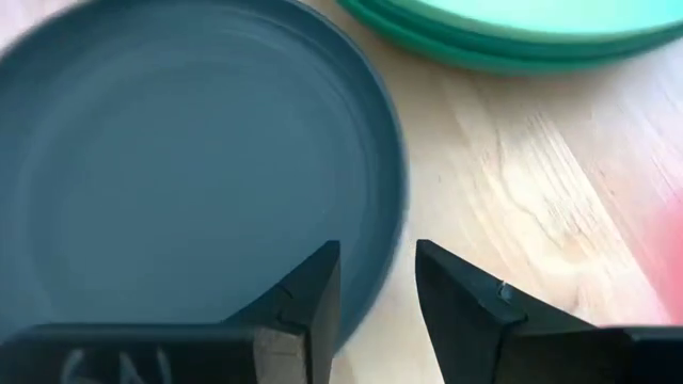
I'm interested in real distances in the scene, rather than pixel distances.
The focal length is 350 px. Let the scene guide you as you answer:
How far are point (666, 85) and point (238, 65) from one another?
22.9cm

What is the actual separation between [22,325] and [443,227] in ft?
0.622

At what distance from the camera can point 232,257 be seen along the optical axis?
0.159 metres

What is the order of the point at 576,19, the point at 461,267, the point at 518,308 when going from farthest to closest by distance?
the point at 576,19
the point at 461,267
the point at 518,308

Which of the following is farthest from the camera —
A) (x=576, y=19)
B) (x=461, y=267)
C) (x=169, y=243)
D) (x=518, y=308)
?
(x=169, y=243)

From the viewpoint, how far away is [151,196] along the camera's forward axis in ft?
0.540

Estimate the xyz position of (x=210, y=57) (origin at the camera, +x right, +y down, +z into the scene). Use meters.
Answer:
(-0.068, -0.071, 0.177)

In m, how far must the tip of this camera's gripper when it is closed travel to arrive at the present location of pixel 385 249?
0.049

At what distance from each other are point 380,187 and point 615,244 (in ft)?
0.376

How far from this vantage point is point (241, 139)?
0.170m

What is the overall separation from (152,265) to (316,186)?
0.084 m

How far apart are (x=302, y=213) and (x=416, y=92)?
90 mm

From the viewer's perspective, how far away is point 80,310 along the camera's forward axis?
151 millimetres

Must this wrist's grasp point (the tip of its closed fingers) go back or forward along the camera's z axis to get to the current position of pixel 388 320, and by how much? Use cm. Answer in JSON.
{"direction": "forward", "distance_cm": 4.4}

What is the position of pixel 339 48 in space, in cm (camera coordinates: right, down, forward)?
(-0.2, -7.4, 17.3)

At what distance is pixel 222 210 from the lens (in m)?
0.164

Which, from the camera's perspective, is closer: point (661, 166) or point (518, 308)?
point (518, 308)

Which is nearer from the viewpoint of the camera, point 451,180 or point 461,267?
point 461,267

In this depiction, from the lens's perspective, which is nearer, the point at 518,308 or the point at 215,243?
the point at 518,308

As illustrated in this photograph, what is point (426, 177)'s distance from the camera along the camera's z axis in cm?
17.1

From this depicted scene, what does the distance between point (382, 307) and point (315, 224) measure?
4.9cm

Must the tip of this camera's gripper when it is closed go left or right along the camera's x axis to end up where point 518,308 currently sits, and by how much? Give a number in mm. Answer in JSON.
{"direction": "right", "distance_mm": 22}

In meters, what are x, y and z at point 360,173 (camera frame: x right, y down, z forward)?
(0.008, -0.010, 0.167)

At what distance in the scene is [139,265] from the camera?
157mm

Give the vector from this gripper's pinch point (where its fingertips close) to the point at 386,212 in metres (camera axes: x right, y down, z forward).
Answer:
(0.010, -0.010, 0.053)

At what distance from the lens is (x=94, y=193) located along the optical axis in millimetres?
164

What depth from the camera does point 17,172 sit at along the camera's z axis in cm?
16.2
